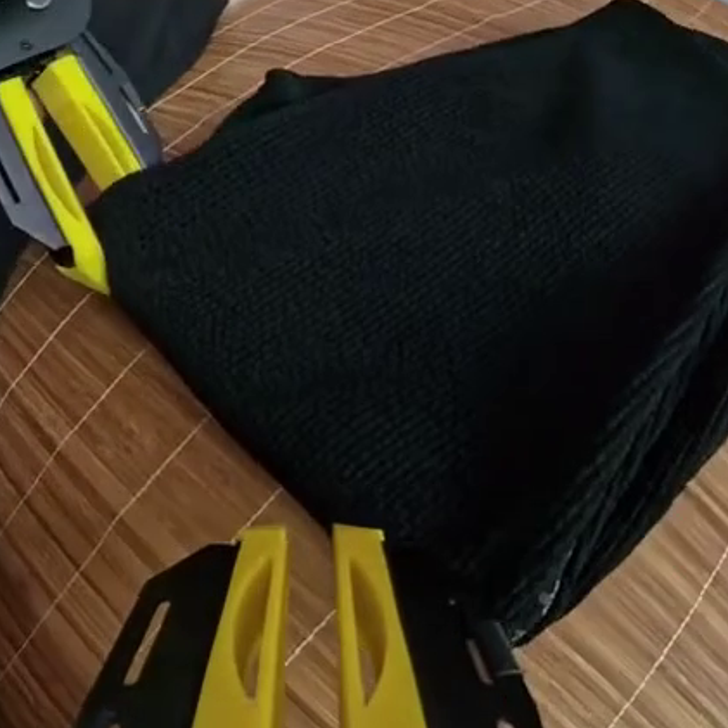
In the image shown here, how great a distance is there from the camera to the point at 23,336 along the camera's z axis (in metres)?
0.324

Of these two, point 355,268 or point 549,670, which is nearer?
point 549,670

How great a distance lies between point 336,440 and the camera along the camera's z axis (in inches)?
8.95

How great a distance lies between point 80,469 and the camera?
0.264 meters

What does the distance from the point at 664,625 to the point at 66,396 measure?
1.262 ft

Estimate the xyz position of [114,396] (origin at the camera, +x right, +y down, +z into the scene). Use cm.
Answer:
(-15.5, 1.2, 28.6)

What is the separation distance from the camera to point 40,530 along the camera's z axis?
0.815ft

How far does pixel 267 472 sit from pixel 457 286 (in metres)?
0.140

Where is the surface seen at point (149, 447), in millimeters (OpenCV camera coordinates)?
(-125, 42, 265)

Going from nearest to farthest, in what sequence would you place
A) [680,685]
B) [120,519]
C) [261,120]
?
1. [680,685]
2. [120,519]
3. [261,120]

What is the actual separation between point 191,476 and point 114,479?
0.167 feet

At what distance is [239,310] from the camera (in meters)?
0.261

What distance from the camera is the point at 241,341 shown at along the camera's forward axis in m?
0.254

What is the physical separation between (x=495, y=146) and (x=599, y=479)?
0.734 ft

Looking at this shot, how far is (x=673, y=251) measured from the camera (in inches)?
10.60

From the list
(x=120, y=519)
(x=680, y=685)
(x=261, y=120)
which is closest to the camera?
(x=680, y=685)

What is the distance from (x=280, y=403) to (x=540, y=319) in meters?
0.138

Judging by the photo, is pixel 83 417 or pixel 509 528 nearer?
pixel 509 528

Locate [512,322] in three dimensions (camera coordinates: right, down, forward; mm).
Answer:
(74, -24, 249)

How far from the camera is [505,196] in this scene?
0.950ft

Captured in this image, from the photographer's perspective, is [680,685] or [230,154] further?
[230,154]

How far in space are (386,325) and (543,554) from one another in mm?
132

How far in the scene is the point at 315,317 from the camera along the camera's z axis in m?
0.255
